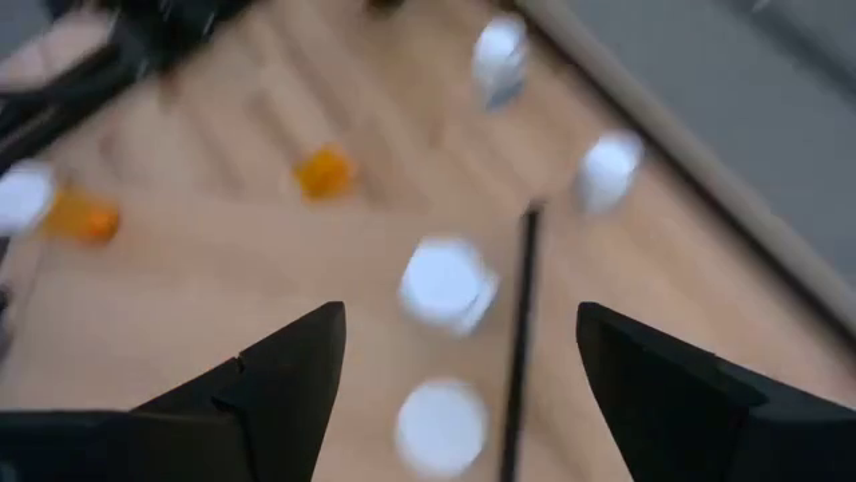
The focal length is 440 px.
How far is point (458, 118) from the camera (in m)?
0.50
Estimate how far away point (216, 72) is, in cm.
57.4
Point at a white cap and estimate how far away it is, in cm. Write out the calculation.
Pixel: (442, 430)
Edge pixels: (396, 428), (486, 428)
Size in pixels = 486 - 396 = 90 px
Physical size: about 4.6 cm
Distance = focal length * physical size / size in pixels = 440 * 4.6 / 90 = 22.5 cm
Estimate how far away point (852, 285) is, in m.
0.39
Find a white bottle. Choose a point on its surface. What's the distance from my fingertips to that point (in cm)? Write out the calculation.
Where the fingertips would meet: at (466, 317), depth: about 10.9 cm
White bottle: at (500, 46), depth: about 41.8 cm
Ahead = object depth - fingertip depth = 41.8 - 10.9 = 30.9 cm
Right of the fingertips: about 6.3 cm
Down from the fingertips: about -20.9 cm
Straight-line distance = sqrt(ahead^2 + right^2 + down^2) = sqrt(30.9^2 + 6.3^2 + (-20.9)^2) = 37.8 cm
